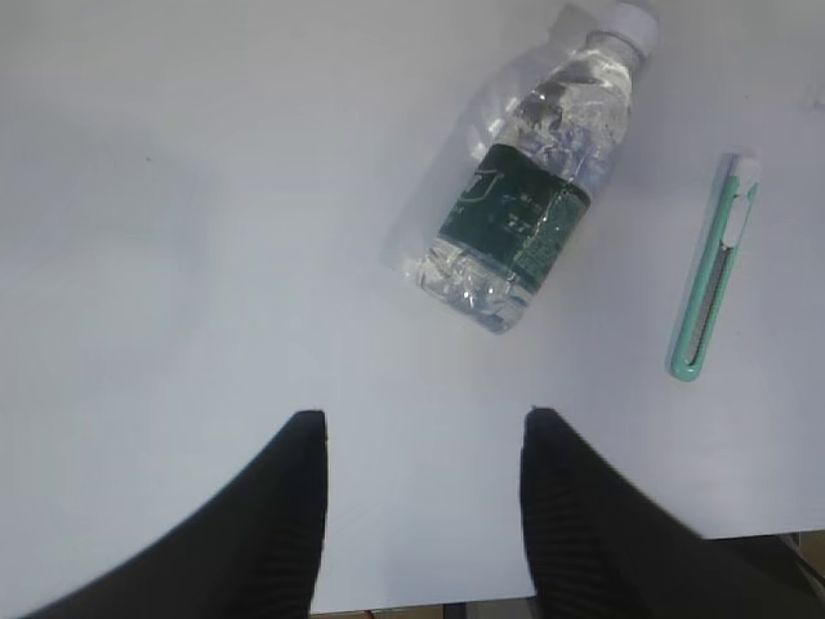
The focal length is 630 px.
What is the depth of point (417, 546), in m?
0.362
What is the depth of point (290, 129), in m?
0.362
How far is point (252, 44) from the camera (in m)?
0.362
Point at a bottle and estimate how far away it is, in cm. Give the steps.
Position in the image: (503, 237)
Edges: (501, 129), (599, 191)
Span in the image = √((599 − 501)² + (191 − 129)²) = 116 px
Actual span ≈ 5.9 cm
Distance from the camera = focal length × actual span ÷ span in the image = 630 × 5.9 ÷ 116 = 32.0 cm
